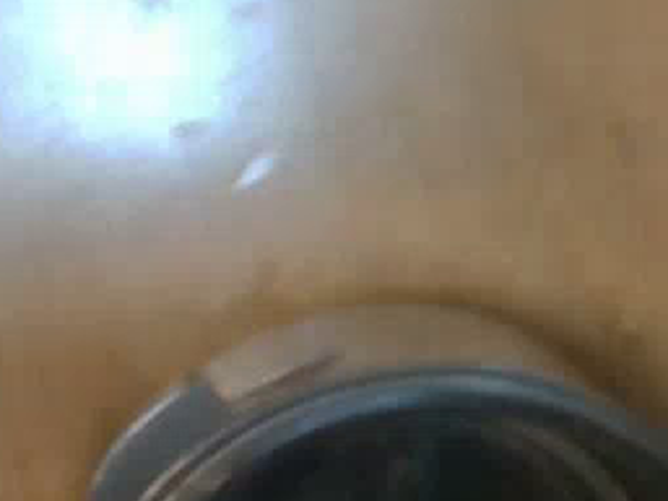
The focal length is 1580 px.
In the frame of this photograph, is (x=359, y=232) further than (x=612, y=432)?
Yes

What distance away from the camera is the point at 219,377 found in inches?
5.80

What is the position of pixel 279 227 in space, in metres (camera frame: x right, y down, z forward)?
(-0.005, -0.002, 0.155)

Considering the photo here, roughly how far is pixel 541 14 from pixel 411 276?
28mm

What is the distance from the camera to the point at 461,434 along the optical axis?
12.8cm

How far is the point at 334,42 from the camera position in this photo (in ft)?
0.495

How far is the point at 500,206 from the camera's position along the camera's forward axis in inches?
6.08

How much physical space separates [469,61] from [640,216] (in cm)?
2.3

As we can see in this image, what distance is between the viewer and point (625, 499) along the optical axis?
0.417 ft

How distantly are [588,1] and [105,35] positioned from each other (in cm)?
4.6

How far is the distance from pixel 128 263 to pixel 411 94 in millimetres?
32

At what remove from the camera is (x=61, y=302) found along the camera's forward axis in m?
0.156

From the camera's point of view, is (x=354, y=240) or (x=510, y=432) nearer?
(x=510, y=432)

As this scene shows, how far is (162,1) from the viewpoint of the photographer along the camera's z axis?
150 mm

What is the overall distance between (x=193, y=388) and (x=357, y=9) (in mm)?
40

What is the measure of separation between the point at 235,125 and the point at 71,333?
0.026 m

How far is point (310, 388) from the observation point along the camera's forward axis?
12.7 cm

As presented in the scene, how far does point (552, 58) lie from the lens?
151 mm

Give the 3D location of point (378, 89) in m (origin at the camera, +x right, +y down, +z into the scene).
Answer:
(0.004, -0.015, 0.152)

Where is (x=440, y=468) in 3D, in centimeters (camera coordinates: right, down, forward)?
(0.9, 1.8, 13.0)

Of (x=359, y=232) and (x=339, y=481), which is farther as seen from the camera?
(x=359, y=232)
